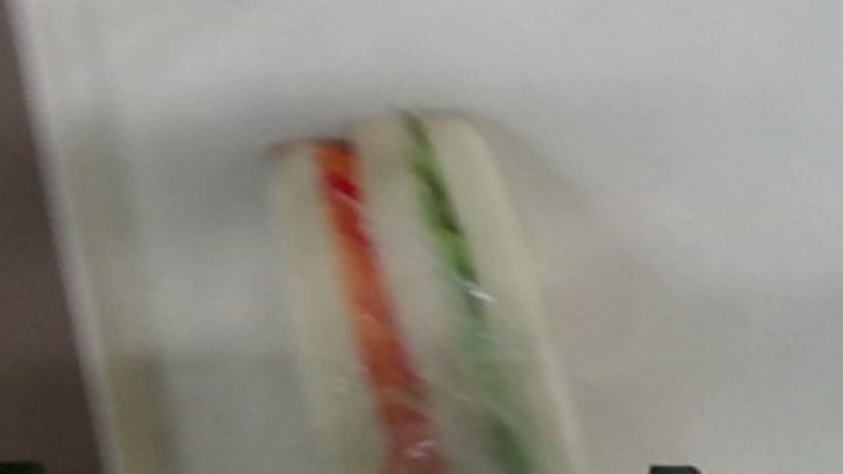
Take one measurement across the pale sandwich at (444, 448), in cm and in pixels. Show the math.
Physical span ≈ 4.7 cm
Endpoints: (331, 471), (572, 423)
Span in pixels = sqrt((572 - 331)^2 + (471 - 423)^2) = 246 px
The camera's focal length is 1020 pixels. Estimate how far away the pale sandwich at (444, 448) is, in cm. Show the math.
Distance from the camera = focal length * physical span / span in pixels = 1020 * 4.7 / 246 = 19.5 cm
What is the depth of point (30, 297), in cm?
26.0
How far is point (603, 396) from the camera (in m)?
0.25
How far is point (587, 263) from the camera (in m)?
0.24
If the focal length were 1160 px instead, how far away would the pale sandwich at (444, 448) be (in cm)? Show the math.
Distance from the camera = focal length * physical span / span in pixels = 1160 * 4.7 / 246 = 22.2 cm
